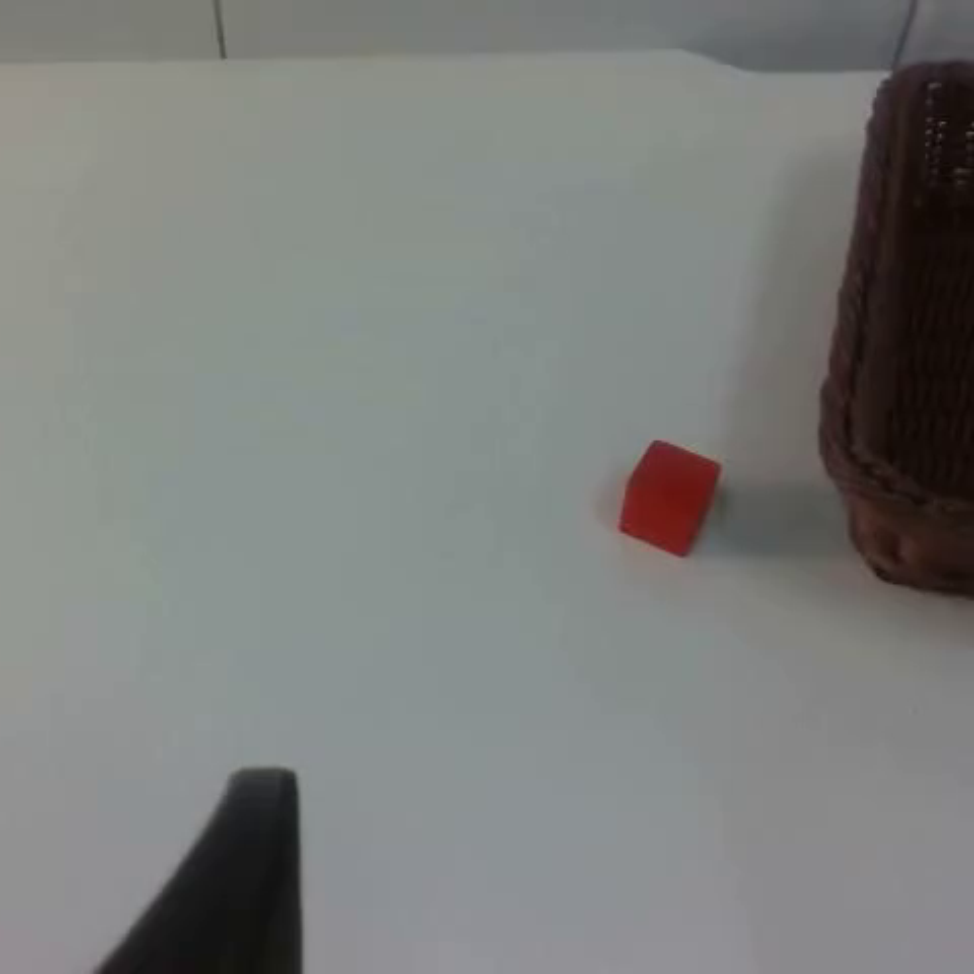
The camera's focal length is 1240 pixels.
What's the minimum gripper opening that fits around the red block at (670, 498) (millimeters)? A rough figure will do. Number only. 32
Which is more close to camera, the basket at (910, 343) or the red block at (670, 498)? red block
